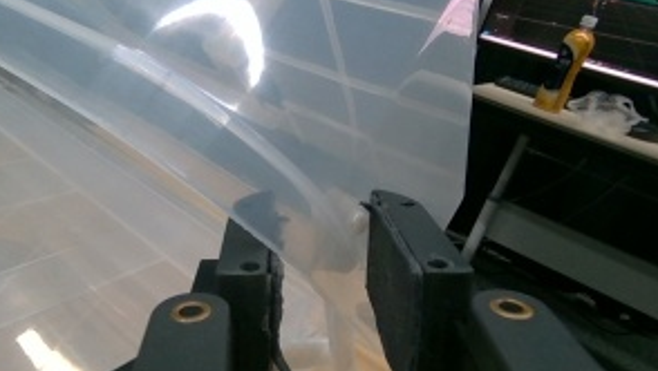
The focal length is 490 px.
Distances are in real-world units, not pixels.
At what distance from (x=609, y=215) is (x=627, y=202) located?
6.8cm

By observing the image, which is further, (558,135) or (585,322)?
(585,322)

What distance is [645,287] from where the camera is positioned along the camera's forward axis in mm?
1491

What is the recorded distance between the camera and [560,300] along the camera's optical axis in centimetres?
190.9

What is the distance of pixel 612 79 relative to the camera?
1431mm

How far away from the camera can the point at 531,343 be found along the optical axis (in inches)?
2.60

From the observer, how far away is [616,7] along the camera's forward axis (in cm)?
139.5

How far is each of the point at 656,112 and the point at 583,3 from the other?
36.1 centimetres

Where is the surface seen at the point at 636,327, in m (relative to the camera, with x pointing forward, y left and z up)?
(1.845, -1.103, -0.515)

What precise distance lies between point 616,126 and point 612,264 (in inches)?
22.07

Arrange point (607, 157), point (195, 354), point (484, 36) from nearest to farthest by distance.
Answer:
1. point (195, 354)
2. point (607, 157)
3. point (484, 36)

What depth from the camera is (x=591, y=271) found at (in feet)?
5.10

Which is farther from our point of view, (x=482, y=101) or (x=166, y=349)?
(x=482, y=101)

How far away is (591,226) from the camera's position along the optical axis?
69.81 inches

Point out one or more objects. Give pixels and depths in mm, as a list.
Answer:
- yellow bottle (569, 63): 1185 mm

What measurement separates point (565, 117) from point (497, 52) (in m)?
0.52

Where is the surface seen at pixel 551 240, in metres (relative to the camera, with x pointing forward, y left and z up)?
(1.587, -0.692, -0.173)

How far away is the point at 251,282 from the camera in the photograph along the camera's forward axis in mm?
76
